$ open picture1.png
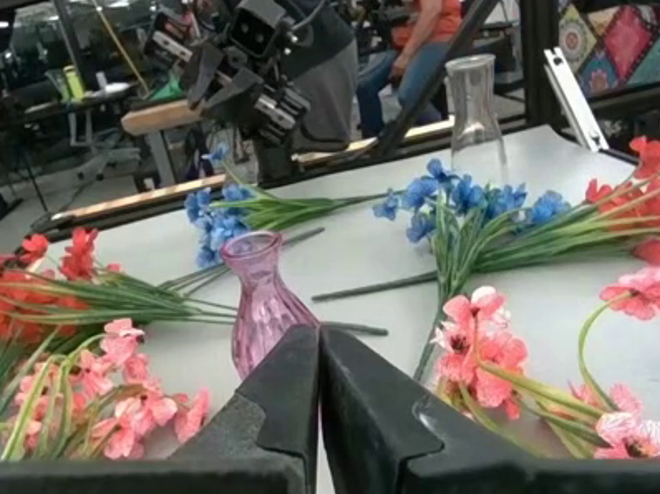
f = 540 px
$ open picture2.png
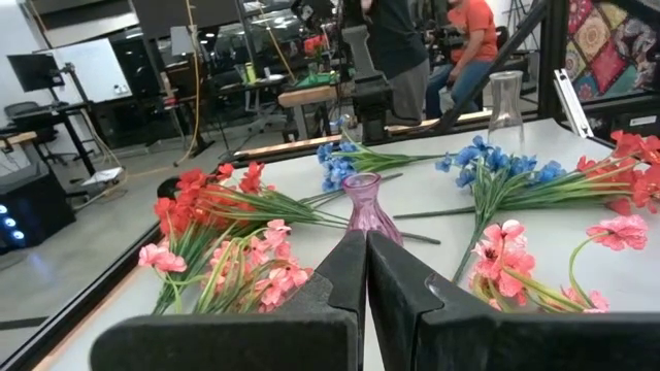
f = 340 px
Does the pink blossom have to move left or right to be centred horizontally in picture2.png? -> Left.
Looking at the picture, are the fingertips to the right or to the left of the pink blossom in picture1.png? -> Left.
